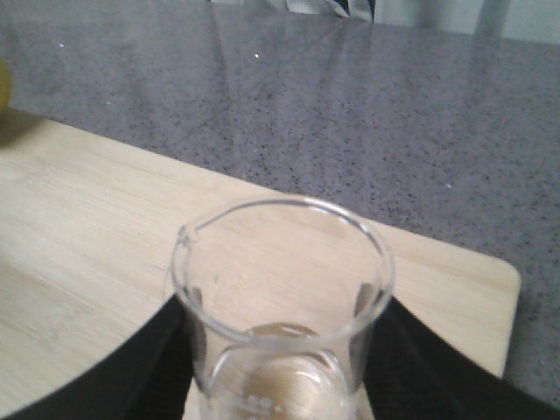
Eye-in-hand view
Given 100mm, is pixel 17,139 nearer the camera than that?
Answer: no
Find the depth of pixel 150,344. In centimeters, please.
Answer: Roughly 8.4cm.
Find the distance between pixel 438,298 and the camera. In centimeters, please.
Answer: Estimated at 16.1cm.
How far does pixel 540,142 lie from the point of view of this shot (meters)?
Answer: I'd say 0.274m.
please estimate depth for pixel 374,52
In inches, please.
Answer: The camera is 16.1in from pixel 374,52.
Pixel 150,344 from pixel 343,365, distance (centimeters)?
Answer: Best guess: 4.4cm.
